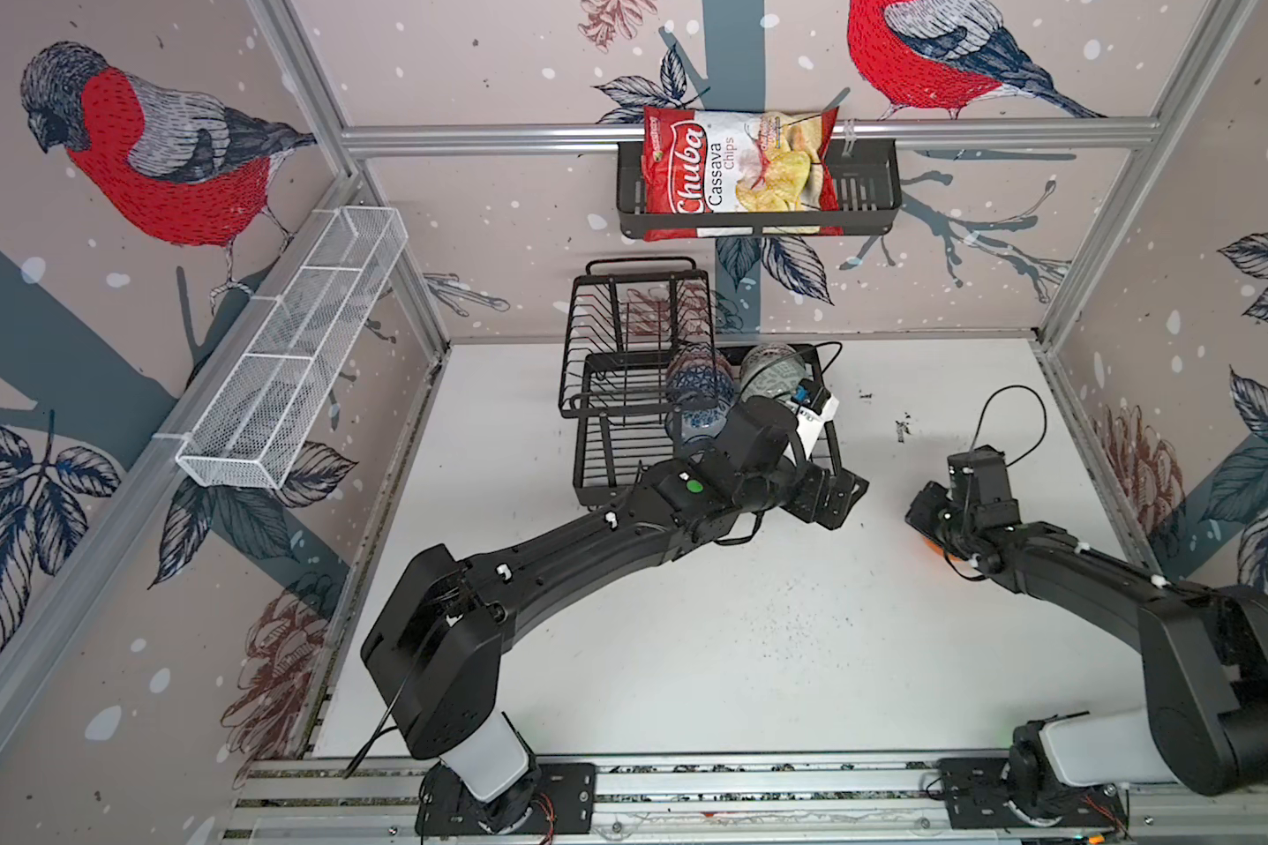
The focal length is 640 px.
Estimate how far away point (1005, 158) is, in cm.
103.4
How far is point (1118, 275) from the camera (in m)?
1.126
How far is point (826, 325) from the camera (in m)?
1.273
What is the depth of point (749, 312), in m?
1.261
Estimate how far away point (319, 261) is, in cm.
87.4
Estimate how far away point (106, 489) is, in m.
0.605
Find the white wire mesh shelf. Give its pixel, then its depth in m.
(261, 413), 0.730 m
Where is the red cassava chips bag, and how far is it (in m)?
(696, 160), 0.907 m
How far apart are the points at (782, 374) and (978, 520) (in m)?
0.465
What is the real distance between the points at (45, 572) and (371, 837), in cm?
43.7
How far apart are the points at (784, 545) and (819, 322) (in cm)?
49.6
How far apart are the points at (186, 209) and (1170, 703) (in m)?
1.040
